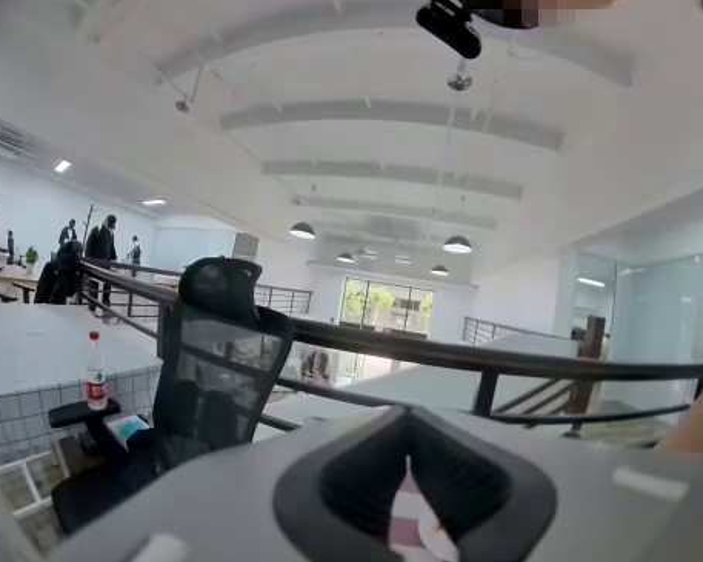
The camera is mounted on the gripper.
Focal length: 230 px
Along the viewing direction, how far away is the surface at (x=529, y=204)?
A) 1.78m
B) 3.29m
B

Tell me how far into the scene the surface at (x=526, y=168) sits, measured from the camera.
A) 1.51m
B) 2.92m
B

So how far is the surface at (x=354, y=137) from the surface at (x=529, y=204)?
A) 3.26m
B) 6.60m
A

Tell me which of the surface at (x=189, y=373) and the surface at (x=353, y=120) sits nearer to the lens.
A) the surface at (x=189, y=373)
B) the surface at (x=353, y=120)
A

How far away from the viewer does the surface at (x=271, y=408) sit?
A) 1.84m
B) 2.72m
A

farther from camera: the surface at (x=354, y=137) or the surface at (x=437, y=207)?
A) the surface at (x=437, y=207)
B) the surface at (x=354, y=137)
A

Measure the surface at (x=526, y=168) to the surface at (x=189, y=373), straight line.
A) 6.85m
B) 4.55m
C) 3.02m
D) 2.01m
B

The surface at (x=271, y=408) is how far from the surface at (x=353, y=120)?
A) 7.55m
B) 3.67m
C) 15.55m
B

